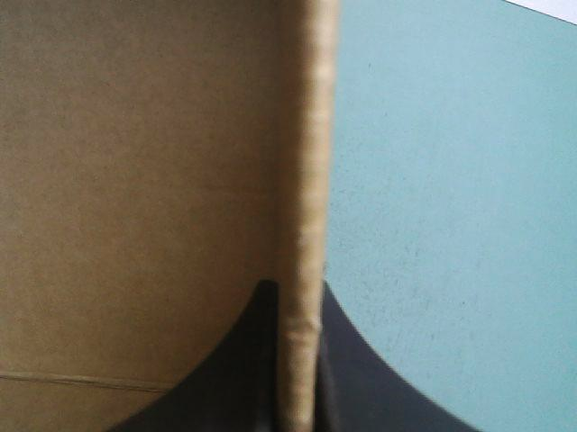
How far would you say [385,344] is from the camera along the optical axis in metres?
0.383

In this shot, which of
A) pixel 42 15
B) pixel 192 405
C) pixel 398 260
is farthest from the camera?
pixel 398 260

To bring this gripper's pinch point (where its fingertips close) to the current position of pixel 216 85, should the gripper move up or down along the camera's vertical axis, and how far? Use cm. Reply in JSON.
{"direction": "up", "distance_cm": 6.9}

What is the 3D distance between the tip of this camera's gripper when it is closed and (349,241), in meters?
0.287

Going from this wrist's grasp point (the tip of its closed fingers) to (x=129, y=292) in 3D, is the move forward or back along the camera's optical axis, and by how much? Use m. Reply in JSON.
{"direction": "forward", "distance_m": 0.040}

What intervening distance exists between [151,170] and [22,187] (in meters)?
0.045

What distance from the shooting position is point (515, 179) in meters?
0.454

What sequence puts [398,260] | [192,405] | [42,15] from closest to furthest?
1. [192,405]
2. [42,15]
3. [398,260]

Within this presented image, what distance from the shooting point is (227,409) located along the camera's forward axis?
64 mm

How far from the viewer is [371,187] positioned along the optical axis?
0.423 meters

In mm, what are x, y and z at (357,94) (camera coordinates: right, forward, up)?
(71, 450, 102)

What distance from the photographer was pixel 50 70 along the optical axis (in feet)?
0.480

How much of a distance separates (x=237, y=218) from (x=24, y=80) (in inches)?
3.26

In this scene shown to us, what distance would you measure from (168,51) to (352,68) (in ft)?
1.113

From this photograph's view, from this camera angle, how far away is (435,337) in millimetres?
393

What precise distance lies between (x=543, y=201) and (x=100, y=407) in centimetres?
43.9

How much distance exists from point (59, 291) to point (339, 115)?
32.9 cm

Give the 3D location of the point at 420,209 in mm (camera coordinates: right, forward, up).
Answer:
(127, 426, -13)

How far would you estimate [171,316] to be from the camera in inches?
6.48

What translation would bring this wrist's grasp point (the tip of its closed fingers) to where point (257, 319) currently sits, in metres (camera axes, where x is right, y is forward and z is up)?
(-0.008, -0.027, 0.006)

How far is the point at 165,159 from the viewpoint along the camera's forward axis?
15.3cm

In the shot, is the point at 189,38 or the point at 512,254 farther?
the point at 512,254

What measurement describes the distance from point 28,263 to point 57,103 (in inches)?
2.27

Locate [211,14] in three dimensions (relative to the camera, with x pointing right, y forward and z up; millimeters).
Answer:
(-25, 146, 59)

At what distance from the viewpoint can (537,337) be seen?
1.346 feet

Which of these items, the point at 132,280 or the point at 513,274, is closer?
the point at 132,280
